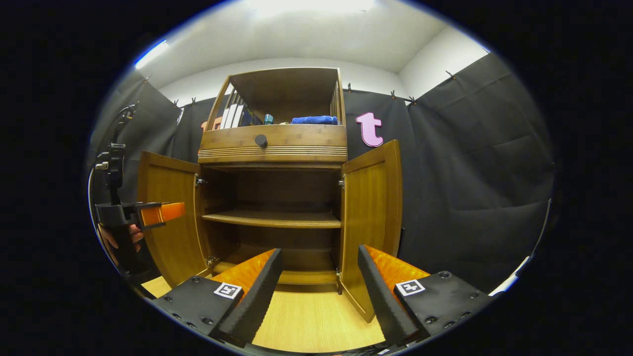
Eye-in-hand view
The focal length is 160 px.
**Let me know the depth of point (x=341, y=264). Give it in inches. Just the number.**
19.8

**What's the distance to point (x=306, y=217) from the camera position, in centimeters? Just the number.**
62.1

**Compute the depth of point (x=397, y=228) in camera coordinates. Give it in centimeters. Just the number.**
22.4

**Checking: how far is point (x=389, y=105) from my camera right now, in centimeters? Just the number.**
102.8

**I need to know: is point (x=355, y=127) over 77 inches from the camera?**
No.

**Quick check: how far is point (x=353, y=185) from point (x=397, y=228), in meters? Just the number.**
0.232

